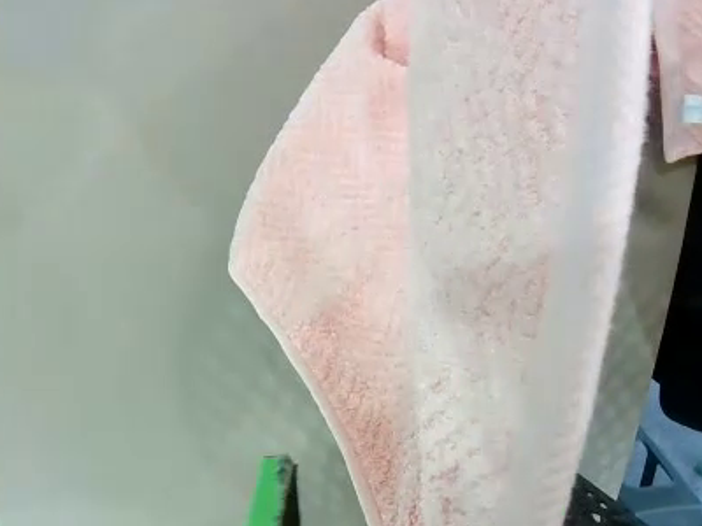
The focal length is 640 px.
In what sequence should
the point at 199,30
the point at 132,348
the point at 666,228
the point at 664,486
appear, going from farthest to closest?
the point at 664,486, the point at 666,228, the point at 132,348, the point at 199,30

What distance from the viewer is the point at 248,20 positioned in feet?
1.456

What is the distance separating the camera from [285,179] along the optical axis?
423 millimetres

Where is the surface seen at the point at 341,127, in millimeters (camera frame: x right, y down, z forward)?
(-7, -91, 417)

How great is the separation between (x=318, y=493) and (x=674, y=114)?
16.80 inches

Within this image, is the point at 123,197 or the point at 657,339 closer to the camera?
the point at 123,197

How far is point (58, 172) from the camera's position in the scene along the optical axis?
0.445 meters

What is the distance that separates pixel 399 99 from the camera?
410mm

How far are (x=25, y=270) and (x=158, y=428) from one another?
16.8cm

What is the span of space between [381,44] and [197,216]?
18.3 cm

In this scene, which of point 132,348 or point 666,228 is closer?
point 132,348

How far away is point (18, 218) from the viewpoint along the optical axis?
1.463ft

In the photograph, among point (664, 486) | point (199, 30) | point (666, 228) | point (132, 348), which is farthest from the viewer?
point (664, 486)

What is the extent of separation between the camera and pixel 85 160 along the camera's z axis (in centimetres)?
44.6

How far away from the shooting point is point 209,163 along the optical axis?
18.12 inches

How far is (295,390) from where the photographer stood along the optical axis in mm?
503

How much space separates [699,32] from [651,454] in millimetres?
1370

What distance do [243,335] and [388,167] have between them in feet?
0.582

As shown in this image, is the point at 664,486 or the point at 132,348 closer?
the point at 132,348

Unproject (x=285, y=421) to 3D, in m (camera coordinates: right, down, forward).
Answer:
(-0.054, 0.129, 0.506)

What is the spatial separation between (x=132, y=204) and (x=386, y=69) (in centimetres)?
20.9

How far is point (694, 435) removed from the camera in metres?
1.631

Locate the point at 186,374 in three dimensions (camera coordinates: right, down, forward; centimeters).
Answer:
(-13.1, 8.7, 48.8)
